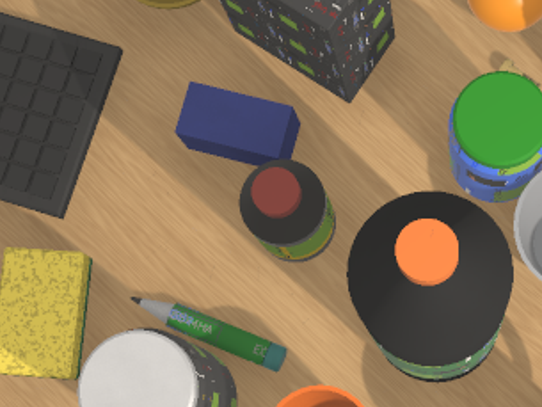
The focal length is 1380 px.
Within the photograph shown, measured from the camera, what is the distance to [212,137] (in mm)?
944

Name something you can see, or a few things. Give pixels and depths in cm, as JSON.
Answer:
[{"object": "sponge", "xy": [41, 313], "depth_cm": 96.1}]

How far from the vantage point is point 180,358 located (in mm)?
819

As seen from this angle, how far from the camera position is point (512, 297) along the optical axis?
947mm

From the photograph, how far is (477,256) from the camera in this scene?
0.686 metres
